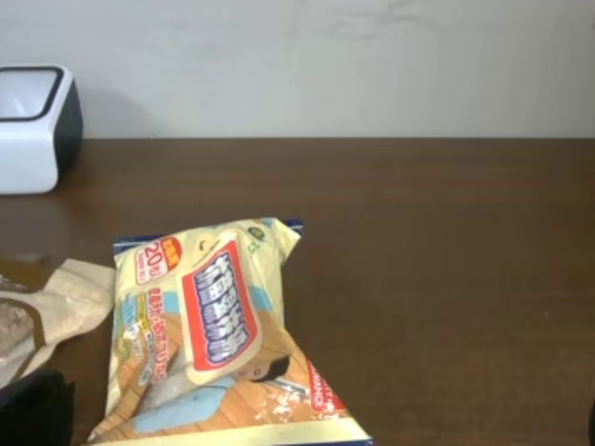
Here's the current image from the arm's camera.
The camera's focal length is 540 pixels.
Is the bag @ (x=228, y=416) sitting left or right of the fingertips? Reply in plain English.
Left!

Tell me the along-axis distance from the gripper's tips to the bag @ (x=228, y=416). I need it in m. A rough figure will do. Reply in plain English.
0.10 metres forward.

Looking at the wrist feed, should the fingers be moved up or down to point at the bag @ (x=228, y=416)? Reply in plain English.
Direction: down.

